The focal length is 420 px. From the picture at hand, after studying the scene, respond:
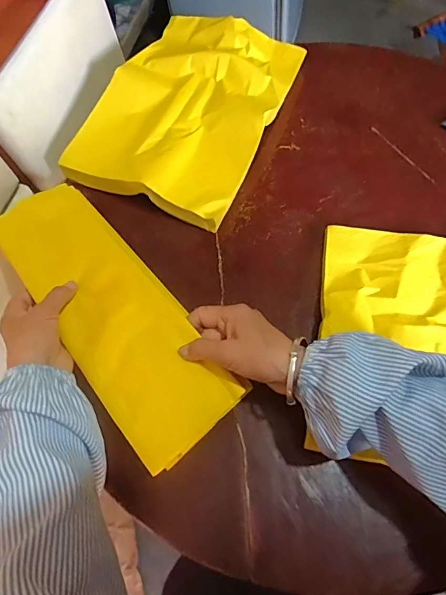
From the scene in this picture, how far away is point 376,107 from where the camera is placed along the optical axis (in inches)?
24.39

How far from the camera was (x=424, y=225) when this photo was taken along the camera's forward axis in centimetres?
53.8

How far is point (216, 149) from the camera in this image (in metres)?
0.56

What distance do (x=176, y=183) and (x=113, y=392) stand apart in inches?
10.54

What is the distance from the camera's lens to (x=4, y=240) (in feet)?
1.65

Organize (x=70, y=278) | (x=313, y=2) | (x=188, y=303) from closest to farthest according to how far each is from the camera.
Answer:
(x=70, y=278)
(x=188, y=303)
(x=313, y=2)

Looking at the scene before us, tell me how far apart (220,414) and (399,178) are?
402 mm

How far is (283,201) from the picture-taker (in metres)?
0.56

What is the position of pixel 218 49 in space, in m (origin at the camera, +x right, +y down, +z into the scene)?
(-0.008, -0.393, 0.615)

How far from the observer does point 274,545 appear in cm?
42.5

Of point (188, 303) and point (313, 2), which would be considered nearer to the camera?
point (188, 303)

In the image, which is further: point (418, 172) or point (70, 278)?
point (418, 172)

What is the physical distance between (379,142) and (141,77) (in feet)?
1.26

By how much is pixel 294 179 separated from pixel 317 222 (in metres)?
0.08

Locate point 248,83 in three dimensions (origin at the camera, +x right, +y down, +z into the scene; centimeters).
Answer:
(3.9, -32.2, 59.0)

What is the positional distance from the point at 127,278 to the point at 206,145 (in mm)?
227

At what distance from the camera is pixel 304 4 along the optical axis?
1438 mm

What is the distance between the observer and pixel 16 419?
354mm

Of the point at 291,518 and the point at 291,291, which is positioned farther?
the point at 291,291

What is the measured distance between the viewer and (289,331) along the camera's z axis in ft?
1.66

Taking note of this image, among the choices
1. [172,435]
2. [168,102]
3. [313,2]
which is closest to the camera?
[172,435]

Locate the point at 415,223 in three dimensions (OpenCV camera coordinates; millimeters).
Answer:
(256, -99, 540)

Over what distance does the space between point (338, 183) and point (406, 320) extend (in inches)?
8.22
